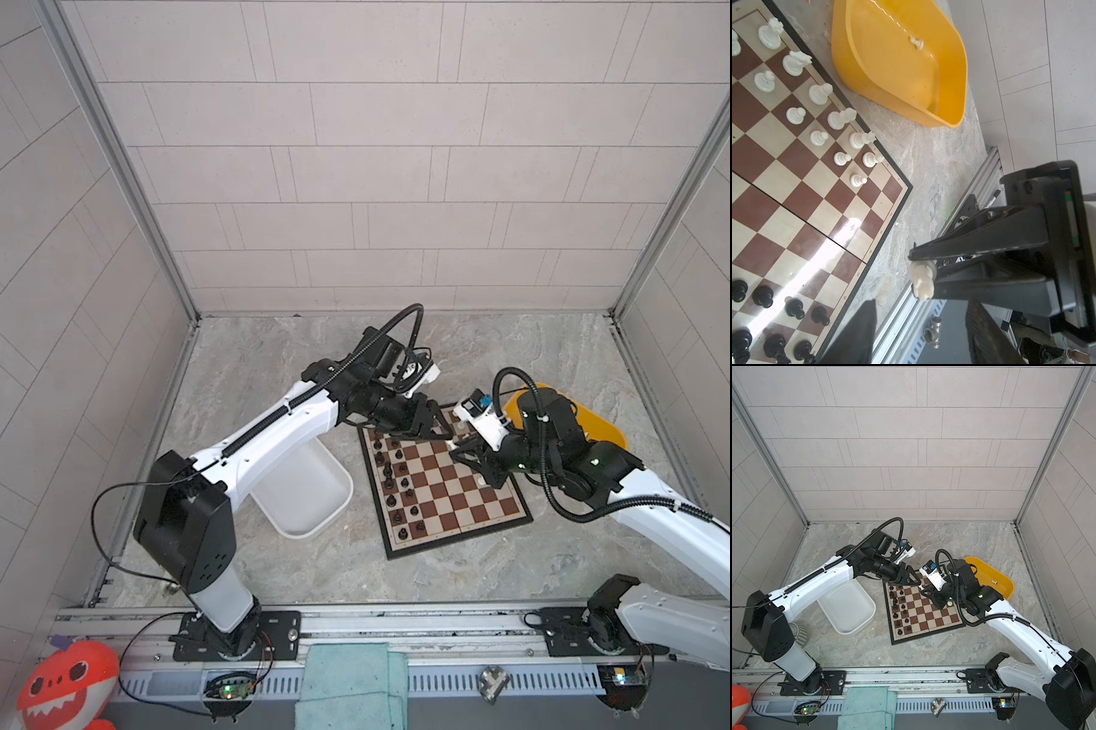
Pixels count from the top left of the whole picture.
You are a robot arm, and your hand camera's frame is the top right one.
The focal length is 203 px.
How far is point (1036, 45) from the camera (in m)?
0.474
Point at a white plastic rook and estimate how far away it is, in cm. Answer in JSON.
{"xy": [922, 279], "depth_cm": 11.4}
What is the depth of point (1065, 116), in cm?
52.7
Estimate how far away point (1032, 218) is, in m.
0.112
